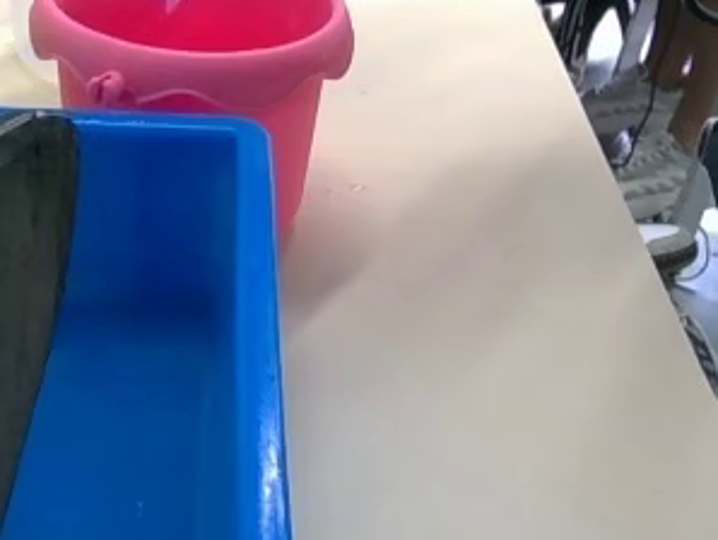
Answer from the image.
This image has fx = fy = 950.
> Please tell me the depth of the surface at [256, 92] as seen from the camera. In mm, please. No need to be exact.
about 291 millimetres
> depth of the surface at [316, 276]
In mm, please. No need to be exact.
about 346 millimetres
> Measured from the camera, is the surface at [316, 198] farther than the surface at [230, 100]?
yes
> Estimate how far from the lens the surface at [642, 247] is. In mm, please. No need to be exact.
about 386 millimetres
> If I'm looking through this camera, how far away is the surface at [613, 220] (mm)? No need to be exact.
about 396 millimetres
